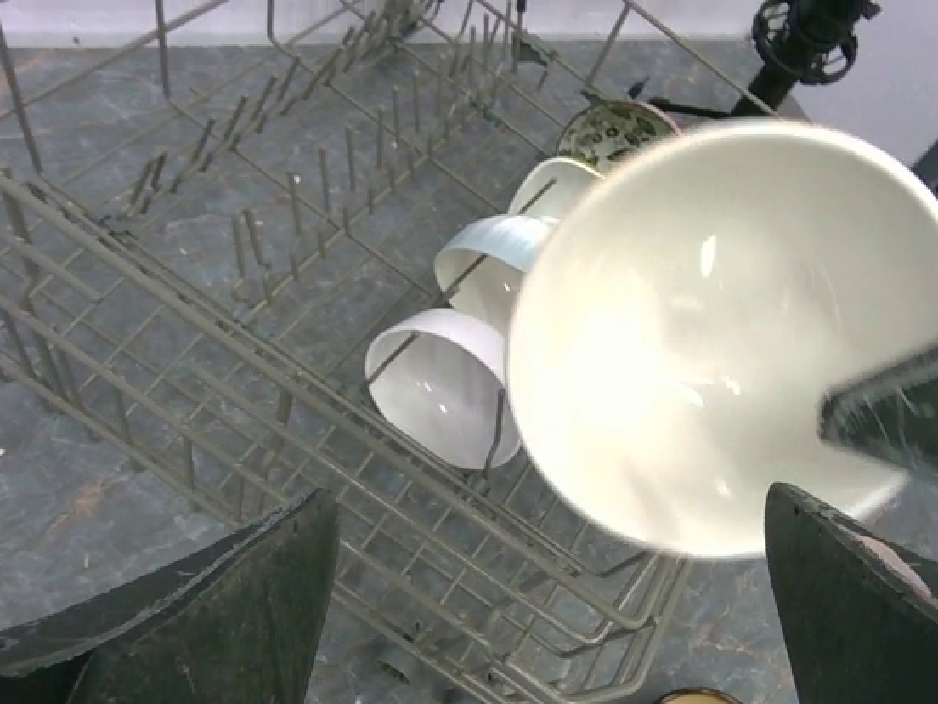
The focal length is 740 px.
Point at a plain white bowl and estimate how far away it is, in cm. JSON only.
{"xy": [750, 271], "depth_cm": 19.2}
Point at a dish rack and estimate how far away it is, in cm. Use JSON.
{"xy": [264, 323], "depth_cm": 52.0}
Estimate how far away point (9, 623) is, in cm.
39.1
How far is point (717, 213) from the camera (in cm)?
18.0
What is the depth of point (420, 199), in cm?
61.9
